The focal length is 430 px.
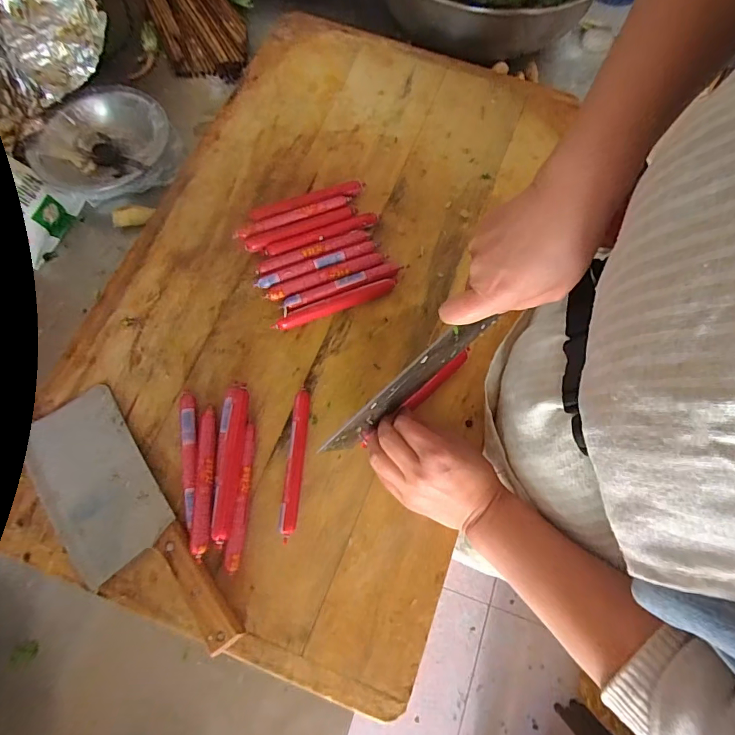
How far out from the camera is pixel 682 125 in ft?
0.612

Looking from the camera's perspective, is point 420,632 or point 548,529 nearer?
point 548,529

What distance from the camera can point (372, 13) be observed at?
74.8cm

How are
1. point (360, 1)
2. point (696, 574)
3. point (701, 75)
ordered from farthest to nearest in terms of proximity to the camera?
point (360, 1), point (701, 75), point (696, 574)

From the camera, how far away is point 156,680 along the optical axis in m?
0.409

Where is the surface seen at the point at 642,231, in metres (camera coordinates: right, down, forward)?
(0.125, -0.062, 0.193)

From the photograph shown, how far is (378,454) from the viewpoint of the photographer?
0.374 meters

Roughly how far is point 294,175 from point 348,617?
19.50 inches

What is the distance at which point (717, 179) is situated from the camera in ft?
0.531

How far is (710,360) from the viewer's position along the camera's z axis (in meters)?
0.148

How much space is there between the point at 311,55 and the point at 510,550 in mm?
672

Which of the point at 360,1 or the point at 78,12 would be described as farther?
the point at 360,1

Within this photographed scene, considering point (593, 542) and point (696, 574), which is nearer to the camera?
point (696, 574)

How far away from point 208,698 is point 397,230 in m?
0.527

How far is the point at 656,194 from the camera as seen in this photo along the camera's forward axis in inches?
7.47

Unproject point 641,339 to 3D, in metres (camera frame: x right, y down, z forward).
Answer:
(0.115, -0.012, 0.179)

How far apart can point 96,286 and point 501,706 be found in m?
1.324

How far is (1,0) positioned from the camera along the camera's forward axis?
52.9 centimetres

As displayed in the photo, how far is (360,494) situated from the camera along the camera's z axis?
0.413 metres

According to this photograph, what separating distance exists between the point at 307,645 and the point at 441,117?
62.9 centimetres

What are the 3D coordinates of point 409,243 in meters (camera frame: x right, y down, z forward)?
(0.049, -0.146, 0.502)

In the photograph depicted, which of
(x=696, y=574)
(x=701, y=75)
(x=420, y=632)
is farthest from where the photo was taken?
(x=420, y=632)

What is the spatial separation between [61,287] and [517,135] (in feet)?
2.025
